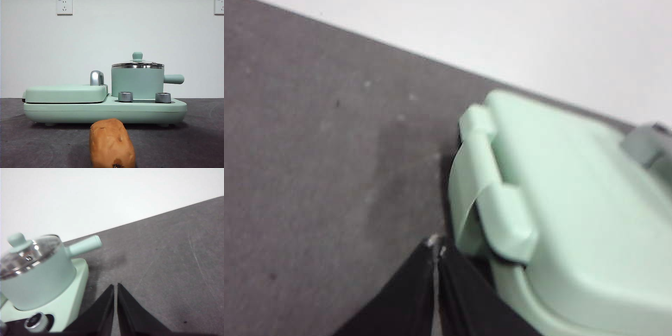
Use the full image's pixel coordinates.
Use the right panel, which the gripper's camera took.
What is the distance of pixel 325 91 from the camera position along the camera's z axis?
46.2cm

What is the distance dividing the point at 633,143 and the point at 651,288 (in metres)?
0.187

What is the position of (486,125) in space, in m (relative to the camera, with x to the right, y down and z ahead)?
(0.034, -0.038, 0.348)

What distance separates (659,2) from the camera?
70.0 centimetres

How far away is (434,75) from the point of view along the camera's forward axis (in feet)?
2.100

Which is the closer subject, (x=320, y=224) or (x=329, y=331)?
(x=329, y=331)

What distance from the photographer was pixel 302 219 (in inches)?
11.34

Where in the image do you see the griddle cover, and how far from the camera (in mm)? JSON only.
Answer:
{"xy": [585, 216], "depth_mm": 259}

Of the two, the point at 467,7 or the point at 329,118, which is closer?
the point at 329,118

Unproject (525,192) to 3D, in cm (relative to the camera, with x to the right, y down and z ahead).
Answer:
(5.2, 1.7, 26.8)

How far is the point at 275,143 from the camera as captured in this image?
1.136 ft

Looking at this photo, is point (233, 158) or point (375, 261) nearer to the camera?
point (375, 261)

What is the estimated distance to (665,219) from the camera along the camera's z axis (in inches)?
11.77

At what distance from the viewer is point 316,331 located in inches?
8.87

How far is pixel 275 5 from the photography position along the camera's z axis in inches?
25.18

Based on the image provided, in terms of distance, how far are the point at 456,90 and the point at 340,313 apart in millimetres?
446

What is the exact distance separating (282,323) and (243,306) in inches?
0.95

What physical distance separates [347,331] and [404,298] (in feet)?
0.048
